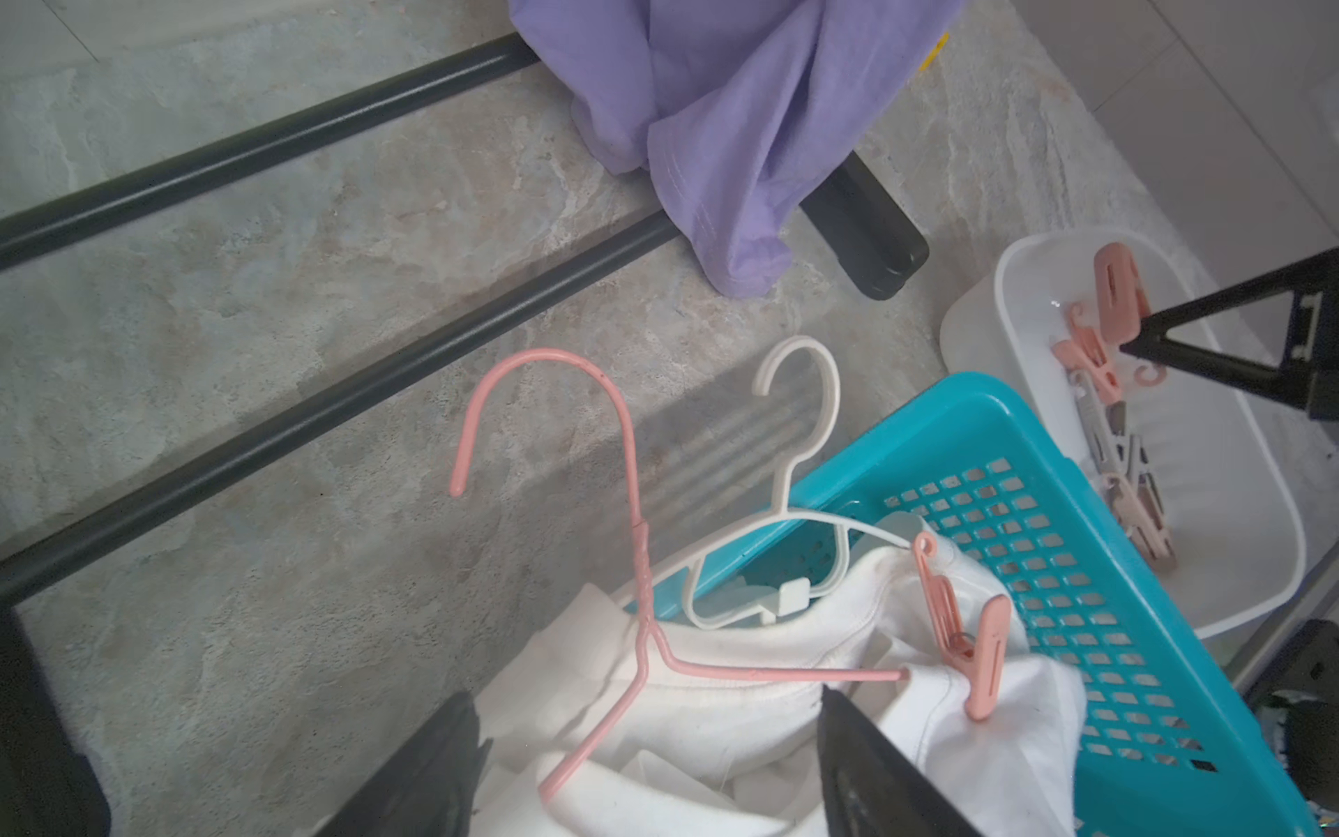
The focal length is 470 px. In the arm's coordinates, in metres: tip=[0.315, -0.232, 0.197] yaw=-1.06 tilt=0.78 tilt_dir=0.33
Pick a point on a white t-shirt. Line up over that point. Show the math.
White t-shirt: at (761, 702)
Spot straight below the gripper: (617, 660)
Error right in the picture ≈ 0.060 m
Error up in the picture ≈ -0.018 m
Picture right, in the arm's axes = (cos(yaw), sin(yaw)) = (cos(-1.06), sin(-1.06)) = (0.489, -0.872)
Picture up, in the arm's axes = (-sin(yaw), cos(yaw)) = (0.872, 0.489)
Move = error right · picture right + error up · picture up = 0.060 · (0.489, -0.872) + (-0.018) · (0.872, 0.489) = (0.014, -0.061) m
Target = tip + move = (0.315, -0.232) + (0.014, -0.061) = (0.329, -0.293) m
Distance to move = √(0.014² + (-0.061)²) = 0.063 m
Already lined up (within 0.02 m)? 0.063 ≥ 0.02, so no
